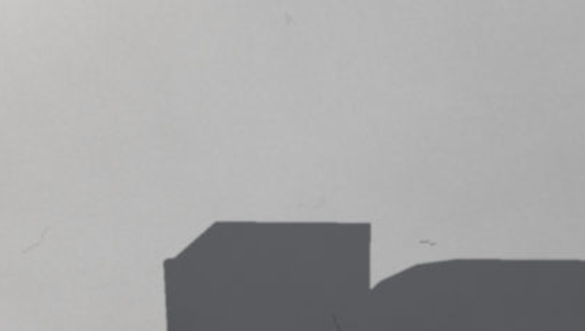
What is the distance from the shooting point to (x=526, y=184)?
0.440ft

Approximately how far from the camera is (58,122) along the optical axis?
0.443 ft

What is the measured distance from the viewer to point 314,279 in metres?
0.14

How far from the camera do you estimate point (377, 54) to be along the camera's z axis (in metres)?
0.13

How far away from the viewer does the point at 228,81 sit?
13.1 centimetres

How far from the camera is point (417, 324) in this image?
0.14 m

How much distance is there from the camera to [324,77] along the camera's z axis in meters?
0.13

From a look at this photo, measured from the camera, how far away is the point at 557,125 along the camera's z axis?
13.1cm

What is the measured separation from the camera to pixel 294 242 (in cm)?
13.9
